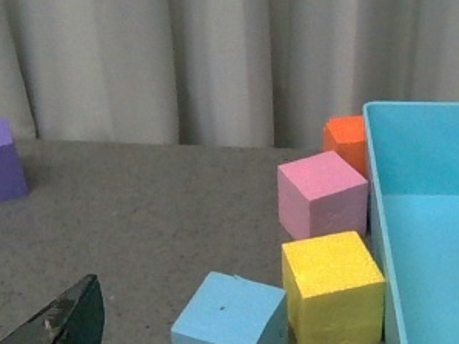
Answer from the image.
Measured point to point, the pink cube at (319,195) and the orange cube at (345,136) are 10.0 cm apart.
